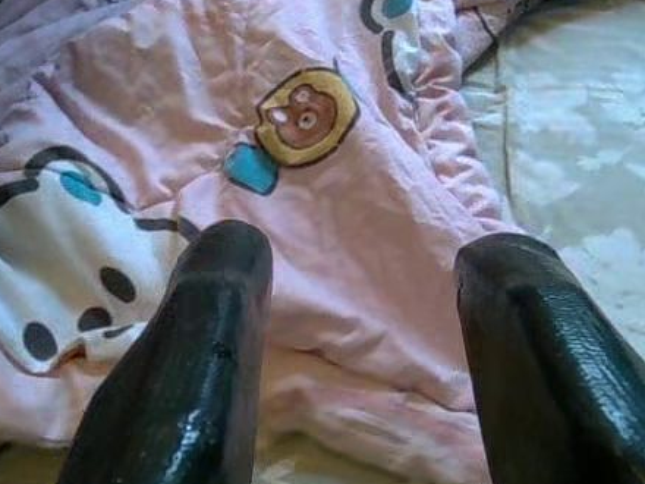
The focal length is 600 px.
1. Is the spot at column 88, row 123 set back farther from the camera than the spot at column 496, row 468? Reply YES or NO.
YES
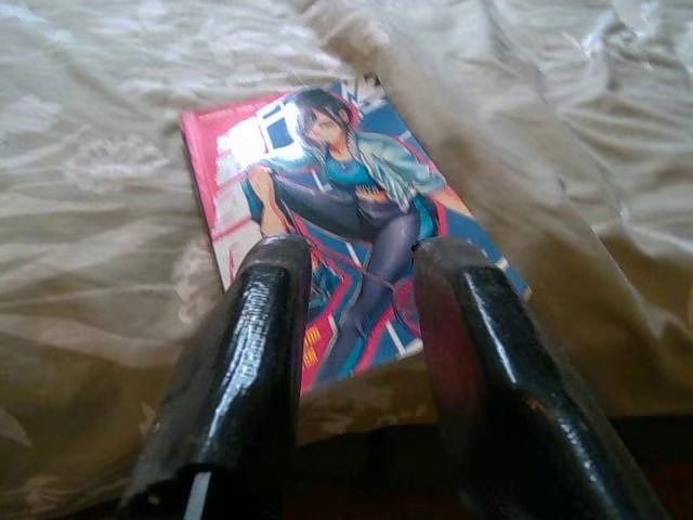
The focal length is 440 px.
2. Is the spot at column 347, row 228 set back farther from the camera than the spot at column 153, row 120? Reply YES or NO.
NO
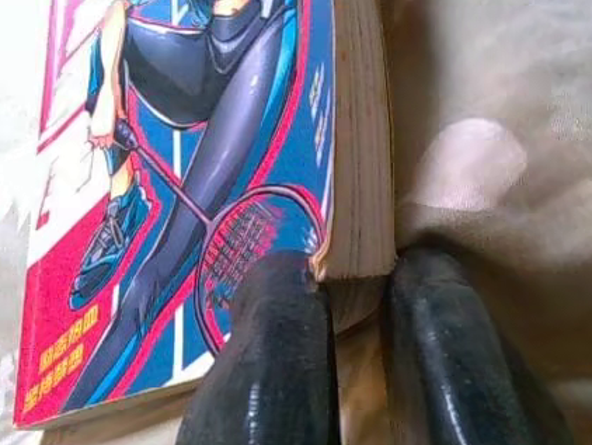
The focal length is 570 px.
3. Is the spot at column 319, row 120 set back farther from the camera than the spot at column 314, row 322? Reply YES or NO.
YES
